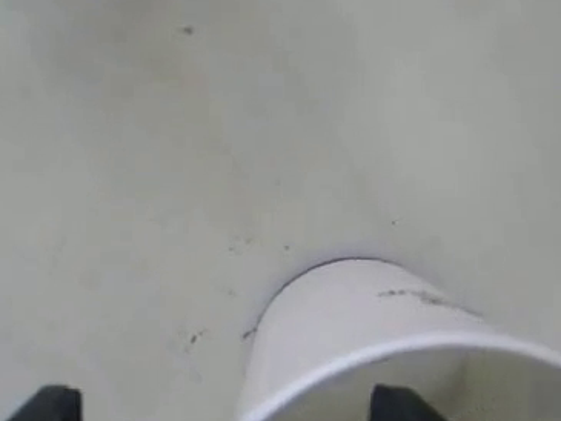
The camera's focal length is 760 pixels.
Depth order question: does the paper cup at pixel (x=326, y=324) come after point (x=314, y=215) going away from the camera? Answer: no
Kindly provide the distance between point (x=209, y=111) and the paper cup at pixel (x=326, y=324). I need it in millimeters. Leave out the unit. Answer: 72
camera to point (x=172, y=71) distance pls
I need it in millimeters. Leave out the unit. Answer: 180
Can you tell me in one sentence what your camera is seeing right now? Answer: I see a white, cup-like object with dark scuffs on its side near the bottom of the view, against a plain pale grey surface with a few dark specks, and the dark tips of my gripper at the lower edge.
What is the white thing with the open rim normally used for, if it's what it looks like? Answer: Holding drinks
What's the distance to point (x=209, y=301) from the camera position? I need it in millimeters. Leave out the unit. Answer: 190
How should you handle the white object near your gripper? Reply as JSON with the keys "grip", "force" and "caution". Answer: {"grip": "pinch the side wall near the open rim, with one finger inside and one outside", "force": "light", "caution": "the wall looks thin and could bend or dent, and I can't see whether there is anything inside, so keep it steady"}
